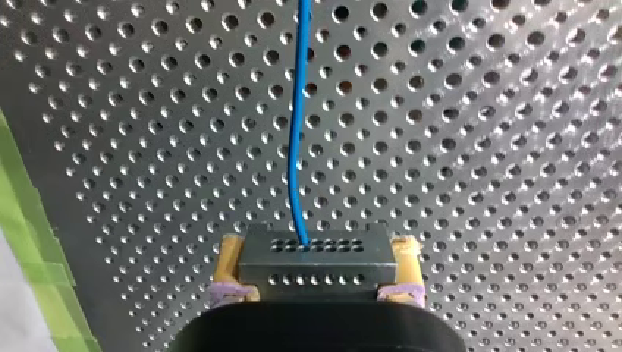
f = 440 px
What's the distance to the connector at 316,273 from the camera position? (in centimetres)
10.9
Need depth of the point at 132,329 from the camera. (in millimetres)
388
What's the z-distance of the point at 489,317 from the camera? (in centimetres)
34.1
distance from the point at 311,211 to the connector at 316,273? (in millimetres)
194
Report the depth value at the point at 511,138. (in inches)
10.3
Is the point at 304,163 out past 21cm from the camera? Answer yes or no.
yes
